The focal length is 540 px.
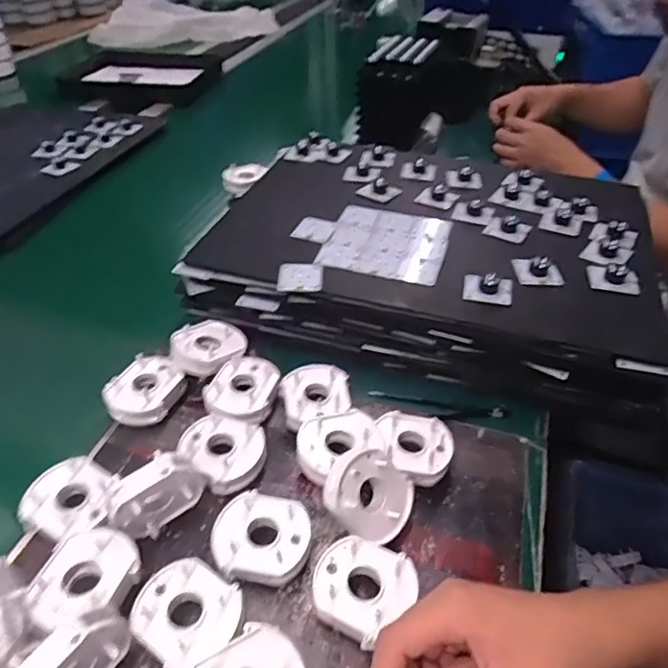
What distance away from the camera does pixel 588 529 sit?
109.7cm

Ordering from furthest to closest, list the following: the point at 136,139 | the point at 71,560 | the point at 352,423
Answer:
the point at 136,139
the point at 352,423
the point at 71,560

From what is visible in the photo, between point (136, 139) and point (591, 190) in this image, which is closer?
point (591, 190)

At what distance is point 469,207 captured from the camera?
0.659 meters

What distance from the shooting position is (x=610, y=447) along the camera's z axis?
3.576 feet

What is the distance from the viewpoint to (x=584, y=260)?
59.2 centimetres

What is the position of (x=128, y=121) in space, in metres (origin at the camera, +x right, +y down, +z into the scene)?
(-0.386, -0.398, 1.019)

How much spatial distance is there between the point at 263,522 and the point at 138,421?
0.165 metres

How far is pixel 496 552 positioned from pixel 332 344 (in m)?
0.248

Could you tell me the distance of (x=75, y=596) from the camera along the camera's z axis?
0.362 metres

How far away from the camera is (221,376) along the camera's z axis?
0.536 metres

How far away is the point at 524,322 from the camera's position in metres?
0.509

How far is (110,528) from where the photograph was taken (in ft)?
1.313

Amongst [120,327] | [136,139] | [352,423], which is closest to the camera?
[352,423]

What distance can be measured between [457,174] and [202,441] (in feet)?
1.616

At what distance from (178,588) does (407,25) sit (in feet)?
4.641

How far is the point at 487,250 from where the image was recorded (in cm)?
60.4

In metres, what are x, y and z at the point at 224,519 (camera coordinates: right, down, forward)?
(-0.082, 0.138, 0.405)

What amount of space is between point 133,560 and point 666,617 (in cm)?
34.5

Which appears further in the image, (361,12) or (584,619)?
(361,12)

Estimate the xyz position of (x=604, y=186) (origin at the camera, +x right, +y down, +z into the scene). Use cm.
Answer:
(36.5, -19.9, 73.5)

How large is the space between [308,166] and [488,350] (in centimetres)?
38.2
